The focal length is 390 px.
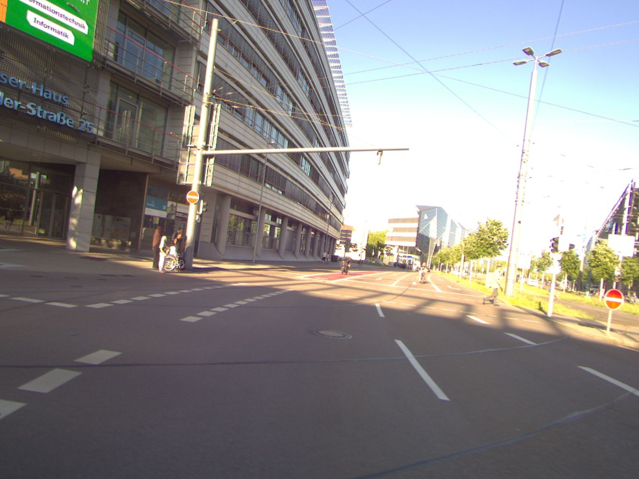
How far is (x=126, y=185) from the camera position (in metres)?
21.8

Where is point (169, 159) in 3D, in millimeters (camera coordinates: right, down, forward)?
(-8210, -4171, 21210)

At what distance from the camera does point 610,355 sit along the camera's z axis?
9.08 m

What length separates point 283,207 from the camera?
113ft

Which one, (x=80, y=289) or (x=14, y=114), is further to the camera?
(x=14, y=114)

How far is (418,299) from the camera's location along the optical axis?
51.9ft

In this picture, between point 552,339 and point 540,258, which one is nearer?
point 552,339

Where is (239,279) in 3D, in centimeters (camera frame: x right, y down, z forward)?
(-309, 147, 1497)

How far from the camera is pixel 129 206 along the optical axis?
21.7m

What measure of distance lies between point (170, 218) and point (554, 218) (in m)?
19.9

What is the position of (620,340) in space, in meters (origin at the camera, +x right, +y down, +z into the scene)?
(8.48, 2.76, 11.52)

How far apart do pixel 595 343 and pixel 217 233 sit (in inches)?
829

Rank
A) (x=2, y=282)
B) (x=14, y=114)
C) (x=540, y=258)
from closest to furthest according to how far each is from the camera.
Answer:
(x=2, y=282), (x=14, y=114), (x=540, y=258)

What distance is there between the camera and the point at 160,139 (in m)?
21.4

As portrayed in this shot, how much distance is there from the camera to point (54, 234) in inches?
838

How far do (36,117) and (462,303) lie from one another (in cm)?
1873

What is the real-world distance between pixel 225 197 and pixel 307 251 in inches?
954

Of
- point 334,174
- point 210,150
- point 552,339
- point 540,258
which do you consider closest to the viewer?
point 552,339

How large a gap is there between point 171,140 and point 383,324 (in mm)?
17249

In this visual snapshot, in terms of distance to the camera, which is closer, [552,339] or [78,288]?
[78,288]

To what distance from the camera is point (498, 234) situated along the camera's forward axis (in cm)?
3306

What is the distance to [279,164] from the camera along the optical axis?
33016 millimetres

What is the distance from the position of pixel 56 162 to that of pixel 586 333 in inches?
989
